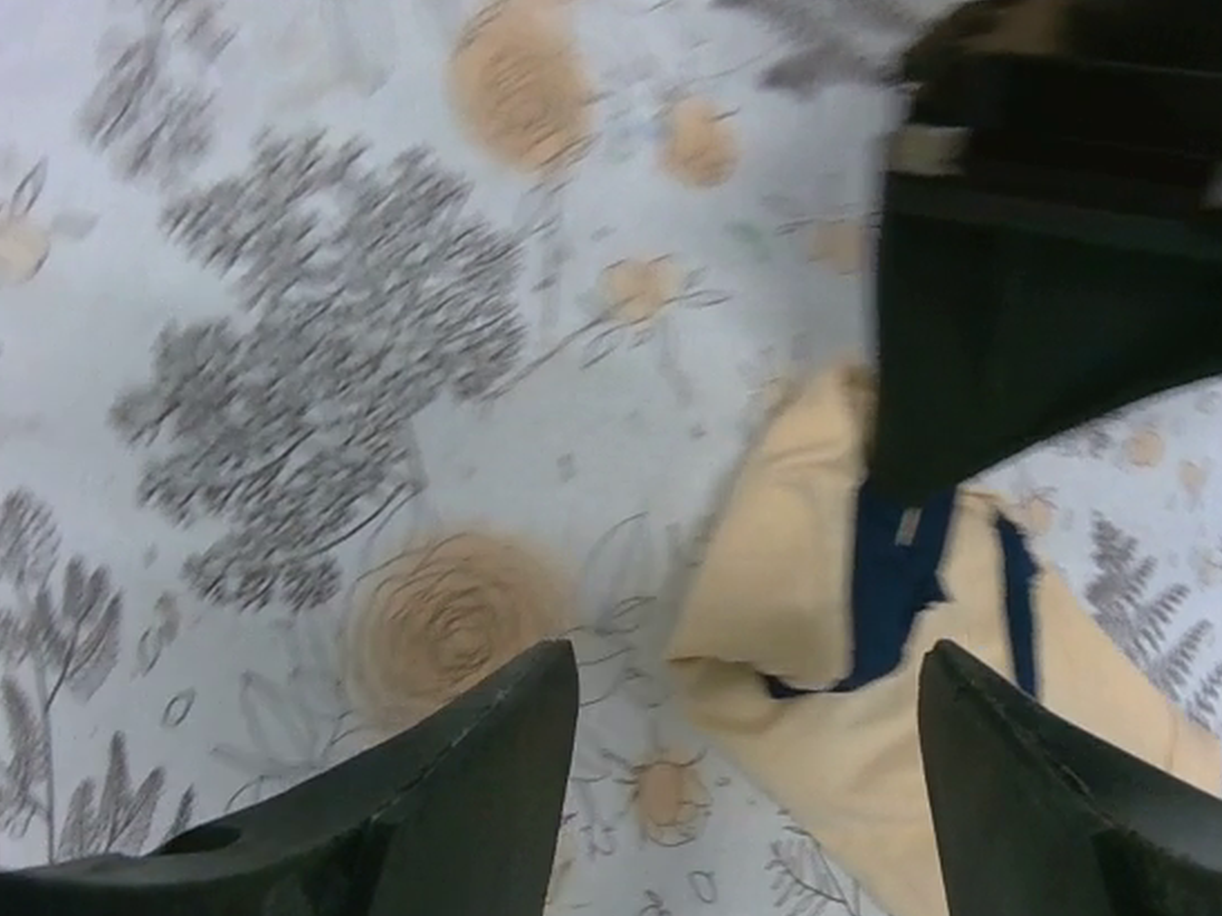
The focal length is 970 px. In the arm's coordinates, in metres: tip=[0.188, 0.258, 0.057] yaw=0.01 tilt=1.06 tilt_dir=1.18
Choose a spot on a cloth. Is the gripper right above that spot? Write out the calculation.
Cloth: pixel (774, 626)
Where the gripper would land: (593, 640)
Error right in the picture: about 0.030 m
Error up in the picture: about 0.003 m
Picture right, in the arm's axes = (cos(yaw), sin(yaw)) = (cos(0.01), sin(0.01)) = (1.000, 0.010)
Picture up, in the arm's axes = (-sin(yaw), cos(yaw)) = (-0.010, 1.000)
Move = error right * picture right + error up * picture up = 0.030 * (1.000, 0.010) + 0.003 * (-0.010, 1.000) = (0.030, 0.003) m
New position = tip + move = (0.188, 0.258) + (0.030, 0.003) = (0.218, 0.261) m
Distance to move = sqrt(0.030^2 + 0.003^2) = 0.030 m
Lined up (within 0.02 m)? 0.030 >= 0.02, so no
